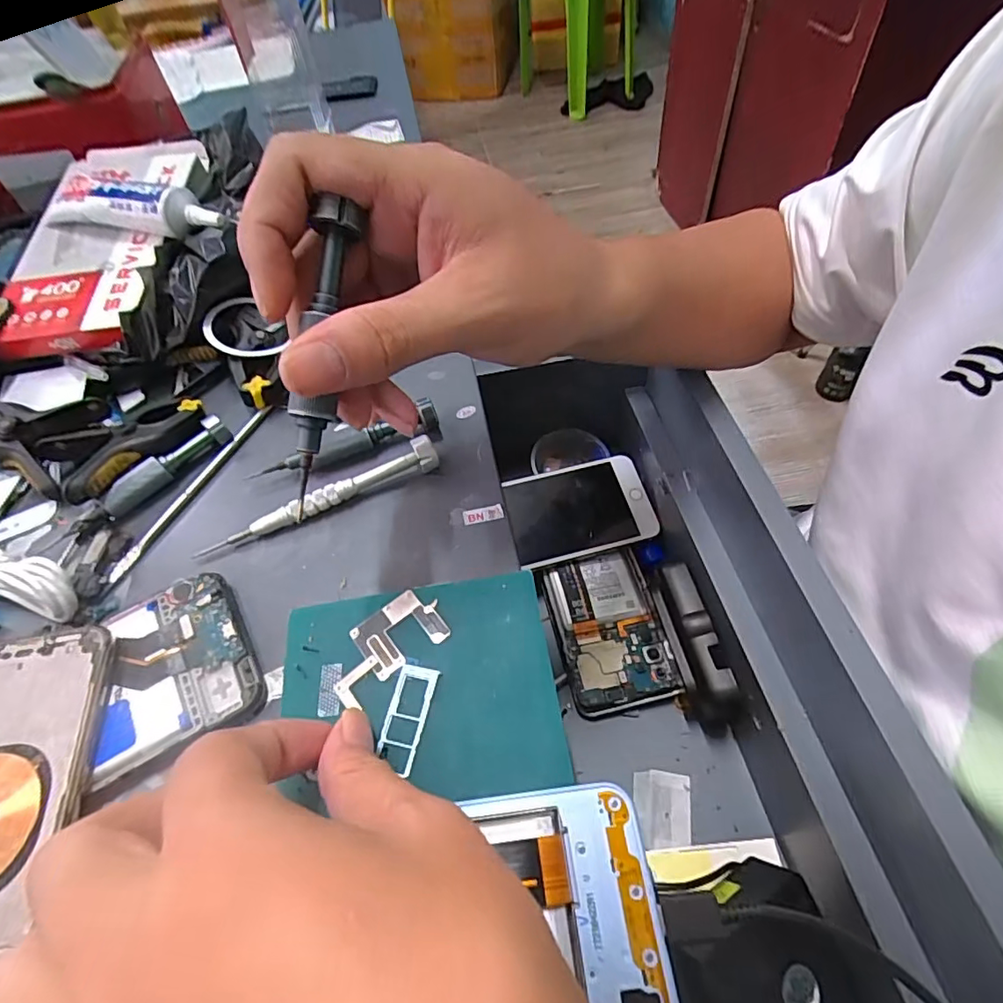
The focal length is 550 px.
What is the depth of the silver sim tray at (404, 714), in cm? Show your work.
Opposite edges: (426, 668), (395, 771)
Actual span: about 4.1 cm
Span in the image = sqrt((426 - 395)^2 + (771 - 668)^2) = 108 px
Depth = focal length * actual span / span in the image = 550 * 4.1 / 108 = 20.9 cm
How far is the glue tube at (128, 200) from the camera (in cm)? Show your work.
Opposite edges: (52, 201), (233, 221)
Actual span: about 11.9 cm
Span in the image = sqrt((233 - 52)^2 + (221 - 201)^2) = 182 px
Depth = focal length * actual span / span in the image = 550 * 11.9 / 182 = 36.0 cm
